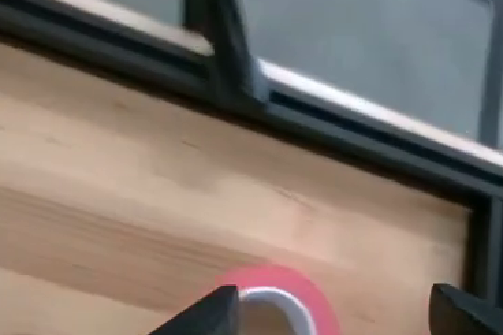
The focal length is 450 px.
Question: Does dragging the dark frame rail at <373, 123> leftward take it away from the middle of the image?
Answer: No.

Question: If I flick the dark frame rail at <373, 123> sideways toward whichever left-or-right border of the image is farthest, does it go right or left?
Answer: Left.

